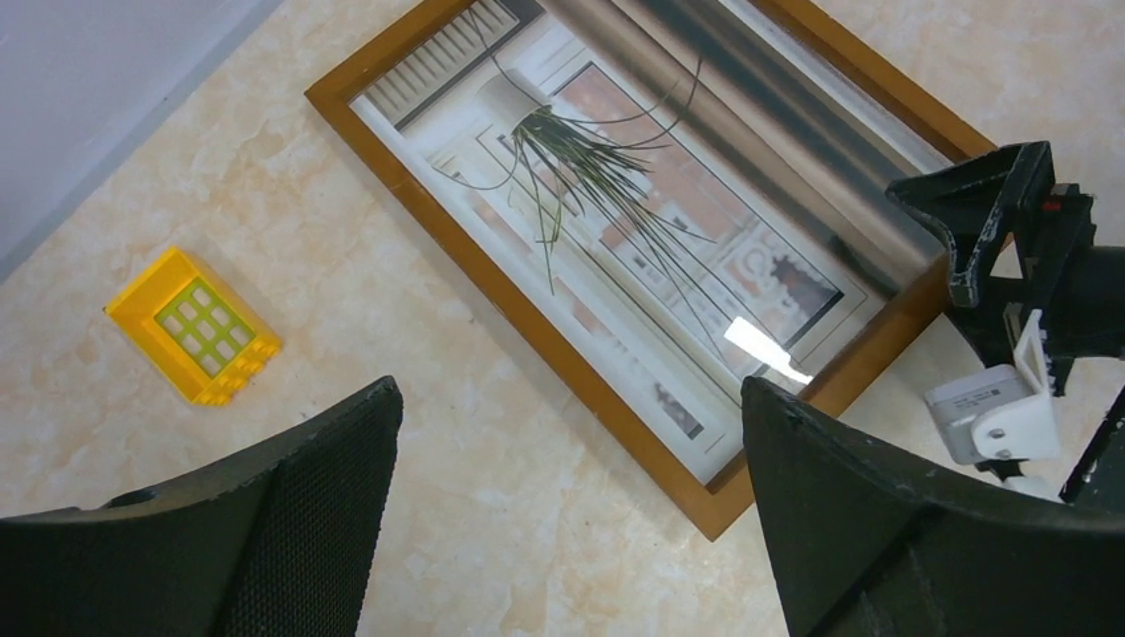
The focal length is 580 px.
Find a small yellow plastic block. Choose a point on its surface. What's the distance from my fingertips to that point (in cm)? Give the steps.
Where the fingertips would meet: at (572, 393), depth ≈ 14.9 cm
Small yellow plastic block: at (193, 325), depth ≈ 42.2 cm
Forward = object depth - fingertip depth = 42.2 - 14.9 = 27.3 cm
Right of the fingertips ≈ -28.2 cm
Down from the fingertips ≈ -1.4 cm
Distance = sqrt(forward^2 + right^2 + down^2) = sqrt(27.3^2 + (-28.2)^2 + (-1.4)^2) = 39.3 cm
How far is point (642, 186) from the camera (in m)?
0.43
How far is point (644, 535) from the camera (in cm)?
38.9
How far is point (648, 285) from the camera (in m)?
0.42
